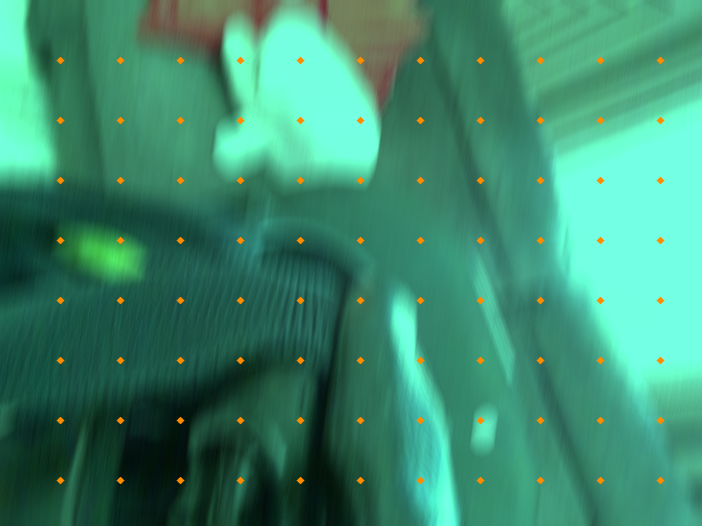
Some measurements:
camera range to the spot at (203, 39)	60.0 cm
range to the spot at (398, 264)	38.5 cm
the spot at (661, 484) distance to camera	84.5 cm
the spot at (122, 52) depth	57.7 cm
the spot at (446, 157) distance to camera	93.2 cm
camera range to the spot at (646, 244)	106.7 cm
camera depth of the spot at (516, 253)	91.2 cm
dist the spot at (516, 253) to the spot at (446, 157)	24.9 cm
